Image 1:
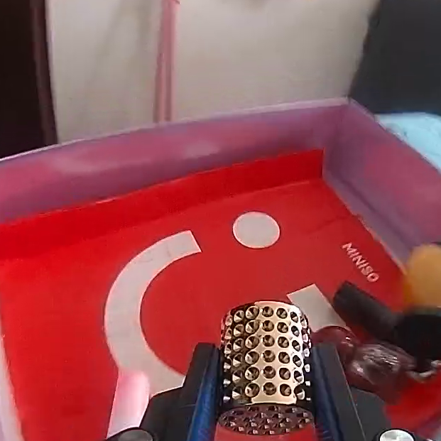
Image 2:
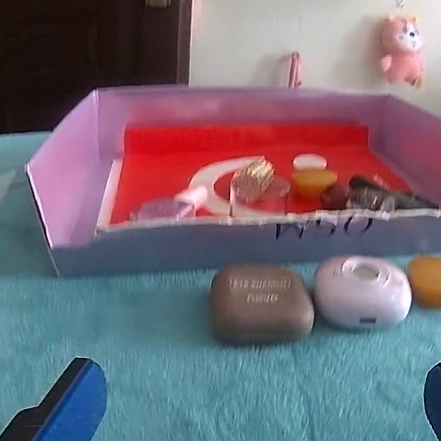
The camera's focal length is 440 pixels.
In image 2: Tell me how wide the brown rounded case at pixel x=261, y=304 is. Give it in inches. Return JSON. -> {"estimate_in": 1.9}
